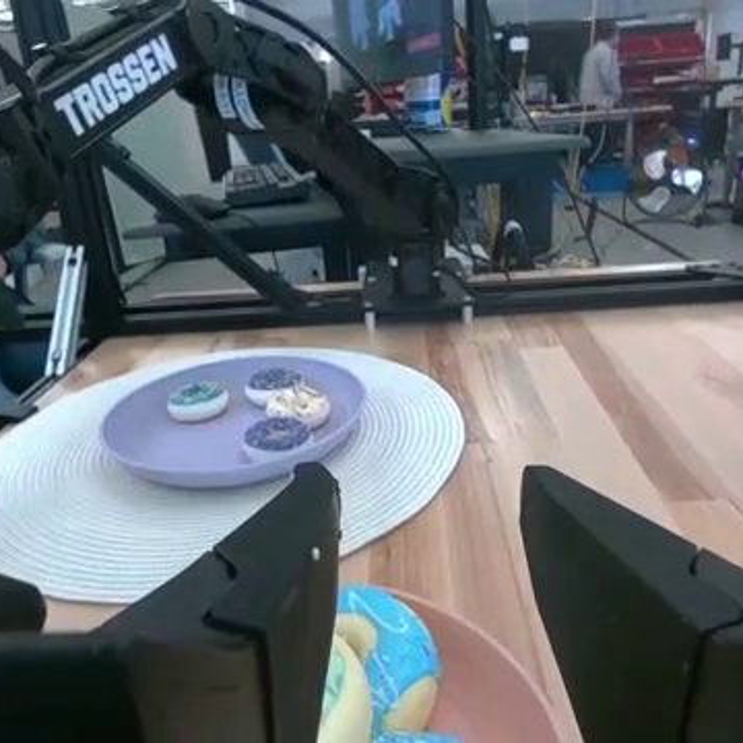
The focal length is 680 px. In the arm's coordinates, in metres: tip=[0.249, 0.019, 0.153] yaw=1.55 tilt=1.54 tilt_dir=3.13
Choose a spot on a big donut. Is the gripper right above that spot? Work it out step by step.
Big donut: at (380, 628)
Where the gripper would land: below the picture
Error right in the picture ≈ -0.008 m
Error up in the picture ≈ 0.117 m
Picture right, in the arm's axes = (cos(yaw), sin(yaw)) = (cos(1.55), sin(1.55)) = (0.021, 1.000)
Picture up, in the arm's axes = (-sin(yaw), cos(yaw)) = (-1.000, 0.021)
Move = error right × picture right + error up × picture up = -0.008 × (0.021, 1.000) + 0.117 × (-1.000, 0.021) = (-0.117, -0.006) m
Goal = tip + move = (0.249, 0.019) + (-0.117, -0.006) = (0.132, 0.013) m
Distance to move = √((-0.117)² + (-0.006)²) = 0.117 m
Lined up (within 0.02 m)? 0.117 ≥ 0.02, so no
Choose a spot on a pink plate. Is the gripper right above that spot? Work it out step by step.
Pink plate: at (492, 711)
Where the gripper would land: below the picture
Error right in the picture ≈ 0.033 m
Error up in the picture ≈ 0.093 m
Picture right, in the arm's axes = (cos(yaw), sin(yaw)) = (cos(1.55), sin(1.55)) = (0.021, 1.000)
Picture up, in the arm's axes = (-sin(yaw), cos(yaw)) = (-1.000, 0.021)
Move = error right × picture right + error up × picture up = 0.033 × (0.021, 1.000) + 0.093 × (-1.000, 0.021) = (-0.092, 0.035) m
Goal = tip + move = (0.249, 0.019) + (-0.092, 0.035) = (0.157, 0.054) m
Distance to move = √((-0.092)² + 0.035²) = 0.098 m
Lined up (within 0.02 m)? 0.098 ≥ 0.02, so no
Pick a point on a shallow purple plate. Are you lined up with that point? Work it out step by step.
Shallow purple plate: at (166, 446)
Where the gripper would land: below the picture
Error right in the picture ≈ -0.164 m
Error up in the picture ≈ 0.339 m
Picture right, in the arm's axes = (cos(yaw), sin(yaw)) = (cos(1.55), sin(1.55)) = (0.021, 1.000)
Picture up, in the arm's axes = (-sin(yaw), cos(yaw)) = (-1.000, 0.021)
Move = error right × picture right + error up × picture up = -0.164 × (0.021, 1.000) + 0.339 × (-1.000, 0.021) = (-0.342, -0.157) m
Goal = tip + move = (0.249, 0.019) + (-0.342, -0.157) = (-0.093, -0.138) m
Distance to move = √((-0.342)² + (-0.157)²) = 0.376 m
Lined up (within 0.02 m)? 0.376 ≥ 0.02, so no
